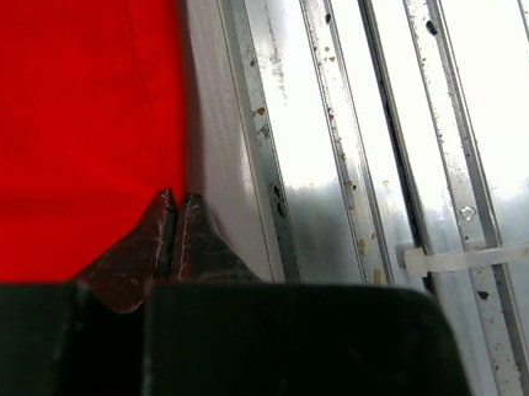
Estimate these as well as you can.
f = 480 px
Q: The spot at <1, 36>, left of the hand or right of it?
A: Left.
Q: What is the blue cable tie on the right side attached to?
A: The cable tie is whitish and translucent rather than blue, and it is fastened to the metal framing.
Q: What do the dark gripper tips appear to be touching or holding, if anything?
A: The edge of the red material
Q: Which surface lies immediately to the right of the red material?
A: A grey metallic surface
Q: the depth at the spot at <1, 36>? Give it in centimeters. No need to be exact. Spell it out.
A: Eighteen centimetres.
